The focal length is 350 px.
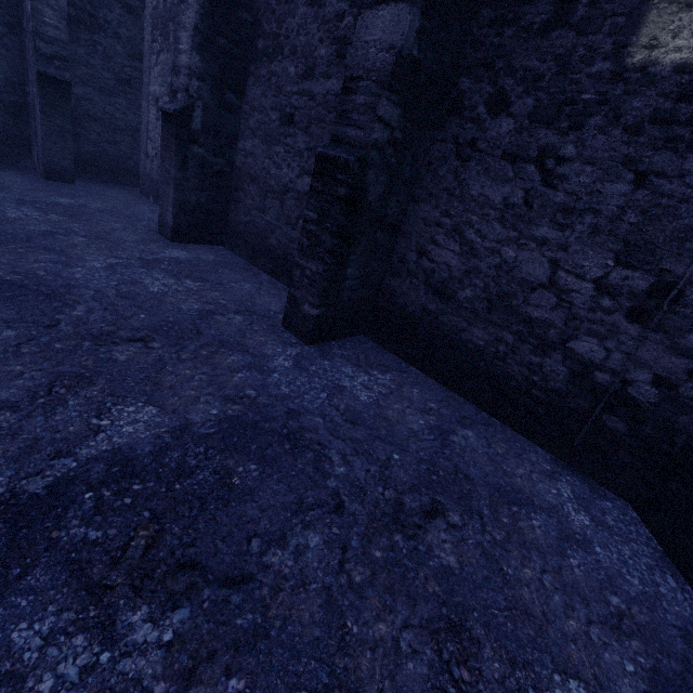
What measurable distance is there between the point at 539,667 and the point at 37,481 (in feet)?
10.3

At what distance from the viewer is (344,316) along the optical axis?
4.95 m

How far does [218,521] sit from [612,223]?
423 centimetres

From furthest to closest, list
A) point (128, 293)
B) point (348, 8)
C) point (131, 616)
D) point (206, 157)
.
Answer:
point (206, 157)
point (348, 8)
point (128, 293)
point (131, 616)

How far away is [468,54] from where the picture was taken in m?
3.94

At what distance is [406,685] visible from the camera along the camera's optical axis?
1.72 m

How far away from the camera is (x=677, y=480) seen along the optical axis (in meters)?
3.19

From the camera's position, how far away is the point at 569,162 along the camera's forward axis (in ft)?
11.4

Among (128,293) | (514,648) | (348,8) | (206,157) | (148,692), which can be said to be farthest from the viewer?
(206,157)

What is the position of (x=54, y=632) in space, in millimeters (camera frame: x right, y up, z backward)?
(-1288, -1264, -1529)

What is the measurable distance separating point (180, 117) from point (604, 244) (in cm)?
675

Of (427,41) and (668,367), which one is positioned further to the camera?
(427,41)

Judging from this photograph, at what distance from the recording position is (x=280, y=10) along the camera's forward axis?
18.5ft

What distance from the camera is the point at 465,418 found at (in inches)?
164

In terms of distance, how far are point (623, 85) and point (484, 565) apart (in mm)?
4270

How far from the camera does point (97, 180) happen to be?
10117 millimetres

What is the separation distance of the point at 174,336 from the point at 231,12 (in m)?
5.79

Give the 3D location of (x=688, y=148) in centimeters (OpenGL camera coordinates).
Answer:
(290, 168, -294)

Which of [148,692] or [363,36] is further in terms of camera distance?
[363,36]

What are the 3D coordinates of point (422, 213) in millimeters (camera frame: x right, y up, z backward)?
(1009, 1753, -4578)

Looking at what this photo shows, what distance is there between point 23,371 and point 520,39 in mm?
5636

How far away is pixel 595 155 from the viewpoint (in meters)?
3.35

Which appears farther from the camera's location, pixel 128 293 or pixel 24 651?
pixel 128 293
